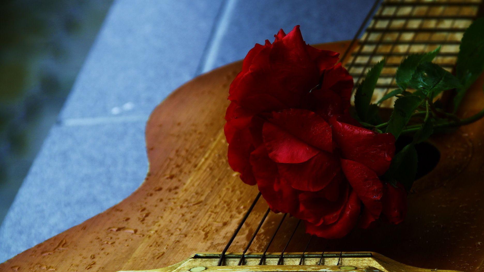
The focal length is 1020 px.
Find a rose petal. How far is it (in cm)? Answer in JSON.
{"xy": [296, 136], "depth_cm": 46.0}
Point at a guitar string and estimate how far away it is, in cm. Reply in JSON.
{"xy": [238, 229], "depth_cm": 50.8}
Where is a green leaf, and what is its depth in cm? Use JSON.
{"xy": [477, 53], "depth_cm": 54.6}
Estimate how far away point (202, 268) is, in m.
0.468
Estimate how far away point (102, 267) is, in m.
0.504
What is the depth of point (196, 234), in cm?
51.7
